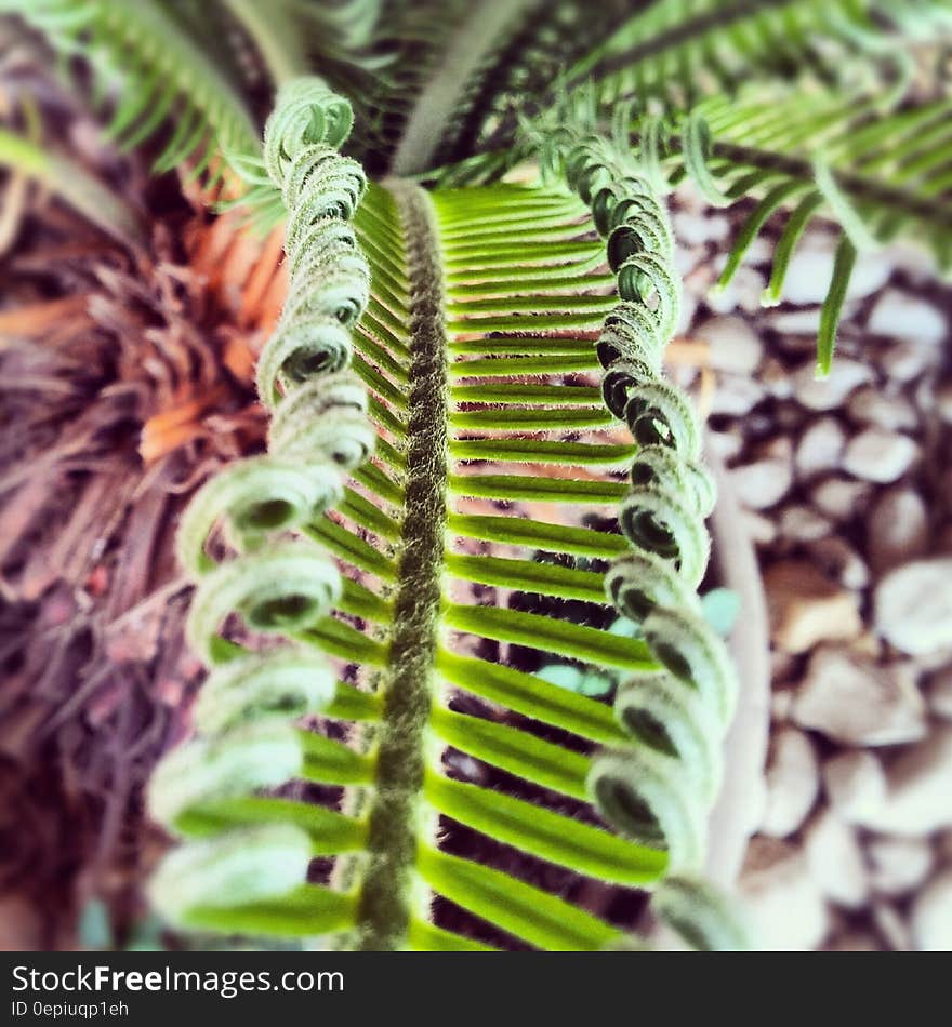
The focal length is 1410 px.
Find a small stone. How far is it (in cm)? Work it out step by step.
Position in the image: (858, 701)
Edge pixels: (803, 682), (924, 723)
Apparent span = √((924 − 803)² + (723 − 682)²) = 128 px
Actual span ≈ 4.0 cm
Distance from the camera = focal length × actual span ÷ apparent span = 1410 × 4.0 ÷ 128 = 44.1 cm
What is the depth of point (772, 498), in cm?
46.8
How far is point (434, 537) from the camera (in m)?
0.313
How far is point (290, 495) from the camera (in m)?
0.245
